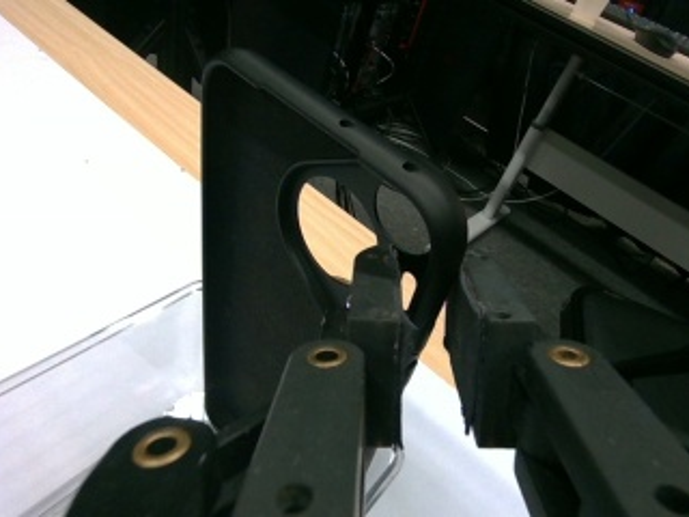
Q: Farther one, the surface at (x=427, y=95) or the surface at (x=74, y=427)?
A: The surface at (x=427, y=95)
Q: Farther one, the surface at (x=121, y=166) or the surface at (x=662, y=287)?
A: The surface at (x=662, y=287)
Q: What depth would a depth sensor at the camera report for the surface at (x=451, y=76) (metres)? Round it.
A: 1.7 metres
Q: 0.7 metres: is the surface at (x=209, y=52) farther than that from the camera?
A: Yes
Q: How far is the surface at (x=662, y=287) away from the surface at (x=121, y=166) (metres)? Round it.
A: 1.8 metres
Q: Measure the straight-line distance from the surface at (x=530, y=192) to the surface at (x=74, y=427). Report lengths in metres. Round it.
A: 1.6 metres
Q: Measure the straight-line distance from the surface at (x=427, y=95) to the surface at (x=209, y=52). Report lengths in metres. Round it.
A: 0.8 metres
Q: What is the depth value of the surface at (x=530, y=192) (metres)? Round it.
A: 1.6 metres
